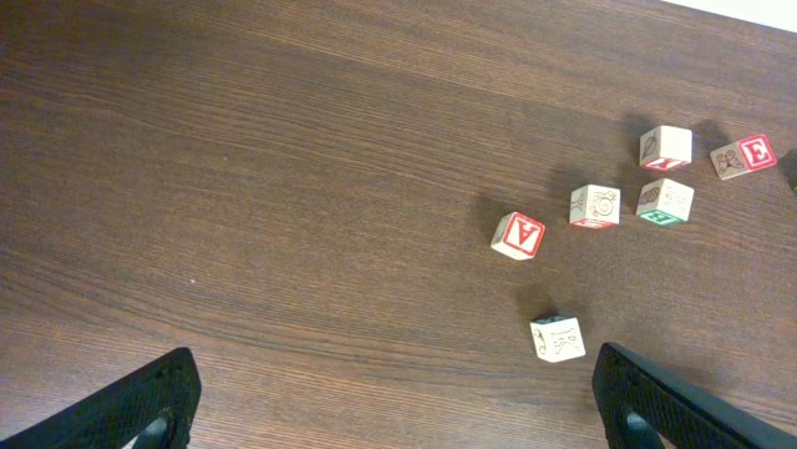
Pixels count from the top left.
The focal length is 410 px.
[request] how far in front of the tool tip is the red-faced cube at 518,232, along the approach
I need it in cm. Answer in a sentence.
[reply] The approach depth from the fingertips to the red-faced cube at 518,232 is about 22.8cm.
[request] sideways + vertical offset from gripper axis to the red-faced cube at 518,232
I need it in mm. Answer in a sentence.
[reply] The alignment correction needed for the red-faced cube at 518,232 in the tool frame is 99mm right and 80mm down.
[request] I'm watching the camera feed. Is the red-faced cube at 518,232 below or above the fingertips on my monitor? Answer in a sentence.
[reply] In the photo, the red-faced cube at 518,232 is above the fingertips.
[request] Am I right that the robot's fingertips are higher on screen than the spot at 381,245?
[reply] No.
